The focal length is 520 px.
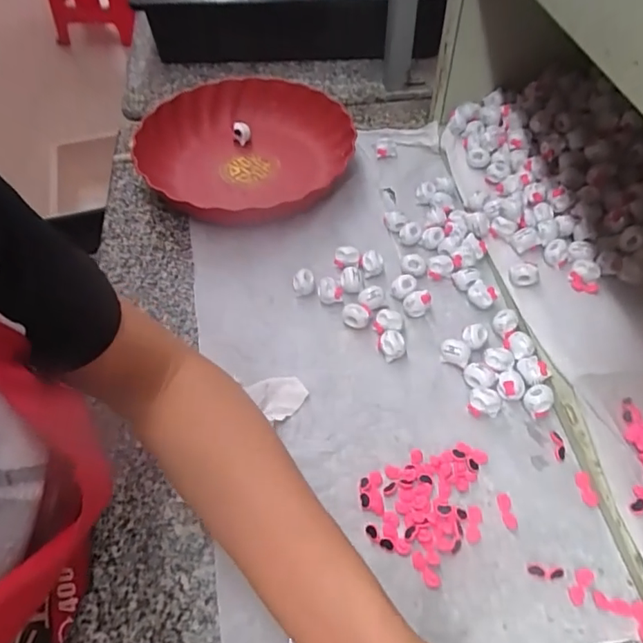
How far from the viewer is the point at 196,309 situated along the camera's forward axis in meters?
0.493

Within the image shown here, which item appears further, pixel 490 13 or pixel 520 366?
pixel 490 13

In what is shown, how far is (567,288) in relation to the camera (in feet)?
1.581

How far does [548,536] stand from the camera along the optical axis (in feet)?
1.212

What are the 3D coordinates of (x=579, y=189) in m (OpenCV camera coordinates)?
(0.269, -0.138, 0.527)

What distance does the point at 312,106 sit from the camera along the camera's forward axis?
2.138 feet

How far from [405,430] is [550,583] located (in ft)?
0.464

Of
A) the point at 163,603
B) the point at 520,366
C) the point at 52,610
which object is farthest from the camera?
the point at 520,366

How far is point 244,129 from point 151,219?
0.563ft

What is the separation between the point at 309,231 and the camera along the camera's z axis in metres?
0.554

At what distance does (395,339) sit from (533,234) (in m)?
0.184

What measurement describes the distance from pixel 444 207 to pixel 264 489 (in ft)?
1.237

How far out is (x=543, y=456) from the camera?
400 mm

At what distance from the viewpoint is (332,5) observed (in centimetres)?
71.4

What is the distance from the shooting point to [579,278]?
18.81 inches

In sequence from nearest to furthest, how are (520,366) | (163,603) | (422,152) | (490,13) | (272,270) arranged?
(163,603) < (520,366) < (272,270) < (422,152) < (490,13)

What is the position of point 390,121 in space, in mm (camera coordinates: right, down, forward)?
(93, -267, 679)

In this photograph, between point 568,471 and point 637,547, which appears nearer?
point 637,547

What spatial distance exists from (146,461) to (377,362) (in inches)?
8.15

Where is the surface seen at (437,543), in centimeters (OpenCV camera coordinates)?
(8.1, 15.5, 36.2)

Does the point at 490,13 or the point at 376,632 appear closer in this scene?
the point at 376,632

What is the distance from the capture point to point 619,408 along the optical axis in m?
0.403

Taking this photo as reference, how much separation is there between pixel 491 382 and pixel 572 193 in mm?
234
